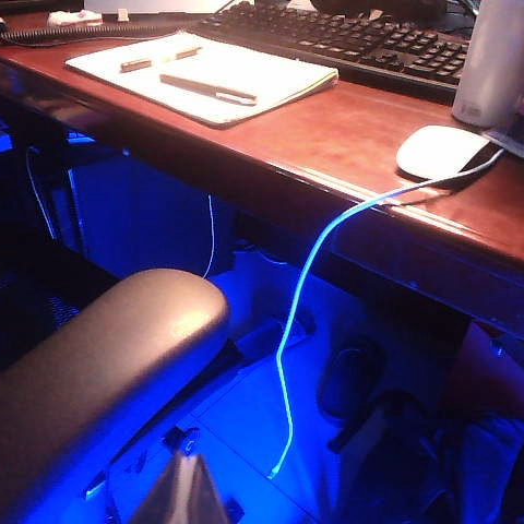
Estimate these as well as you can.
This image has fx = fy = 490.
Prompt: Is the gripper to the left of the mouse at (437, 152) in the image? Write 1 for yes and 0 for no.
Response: 1

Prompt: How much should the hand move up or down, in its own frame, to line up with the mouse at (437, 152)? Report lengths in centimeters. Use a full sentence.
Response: The gripper's vertical error to the mouse at (437, 152), expressed in its own frame, is 5.0 centimetres down.

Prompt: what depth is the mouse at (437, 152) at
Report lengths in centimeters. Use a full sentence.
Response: The camera depth at the mouse at (437, 152) is 44.7 centimetres.

